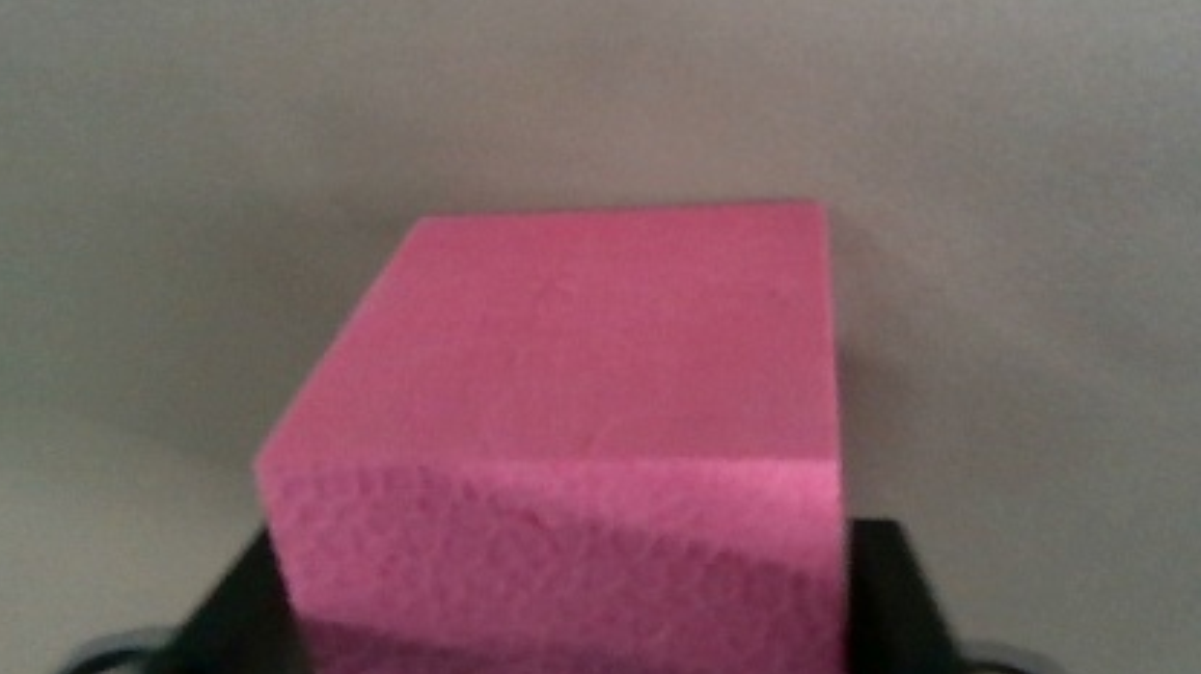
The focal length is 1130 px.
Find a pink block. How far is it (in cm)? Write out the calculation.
Position in the image: (548, 475)
Edge pixels: (276, 549), (840, 525)
Apparent span = sqrt((840 - 276)^2 + (549 - 525)^2) = 565 px
Real span ≈ 5.6 cm
Depth = focal length * real span / apparent span = 1130 * 5.6 / 565 = 11.2 cm
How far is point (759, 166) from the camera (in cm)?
15.5
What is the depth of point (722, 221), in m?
0.153
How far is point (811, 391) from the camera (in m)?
0.113
